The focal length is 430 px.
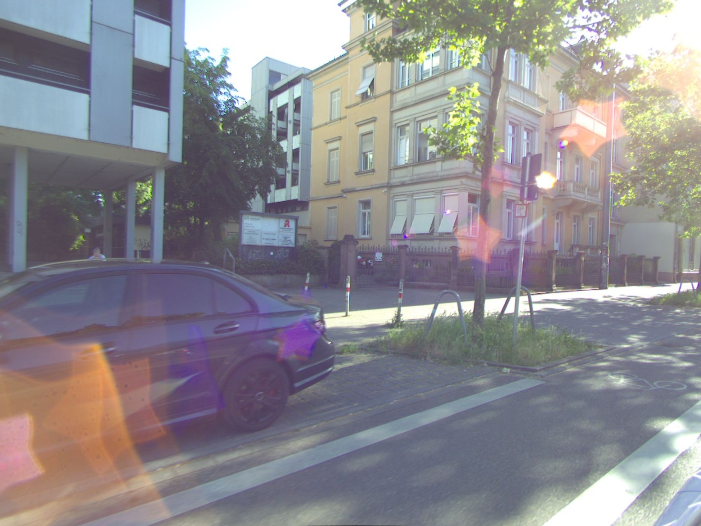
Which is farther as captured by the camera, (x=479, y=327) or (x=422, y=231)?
(x=422, y=231)

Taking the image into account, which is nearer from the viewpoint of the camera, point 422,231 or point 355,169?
point 422,231

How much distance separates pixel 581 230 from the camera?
3011 centimetres

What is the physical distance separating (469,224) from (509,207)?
12.0ft

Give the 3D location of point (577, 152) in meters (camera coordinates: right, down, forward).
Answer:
(15.32, -7.15, 29.04)

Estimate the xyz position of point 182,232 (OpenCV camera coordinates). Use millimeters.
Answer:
(-10380, -1805, 26965)

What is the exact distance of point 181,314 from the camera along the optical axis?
3538 millimetres

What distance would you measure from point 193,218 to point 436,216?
12993 mm

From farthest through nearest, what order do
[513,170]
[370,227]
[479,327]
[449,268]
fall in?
1. [370,227]
2. [513,170]
3. [449,268]
4. [479,327]

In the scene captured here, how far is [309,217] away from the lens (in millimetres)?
32528

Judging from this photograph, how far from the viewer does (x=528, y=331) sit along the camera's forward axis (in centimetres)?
785

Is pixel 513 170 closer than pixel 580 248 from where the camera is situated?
Yes

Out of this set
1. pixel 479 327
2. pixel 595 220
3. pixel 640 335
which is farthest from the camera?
pixel 595 220

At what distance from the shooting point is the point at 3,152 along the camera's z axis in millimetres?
14657

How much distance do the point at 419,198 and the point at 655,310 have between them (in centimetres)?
1247

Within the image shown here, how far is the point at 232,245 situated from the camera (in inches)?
651

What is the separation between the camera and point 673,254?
31.4 m

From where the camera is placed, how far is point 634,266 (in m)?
28.5

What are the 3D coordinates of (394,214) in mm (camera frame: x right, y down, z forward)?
(2524, -2670, 24538)

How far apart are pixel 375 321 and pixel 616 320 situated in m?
6.26

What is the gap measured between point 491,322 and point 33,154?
1572 centimetres

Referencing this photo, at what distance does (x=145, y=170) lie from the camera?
17.3 metres

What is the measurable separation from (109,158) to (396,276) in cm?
1294
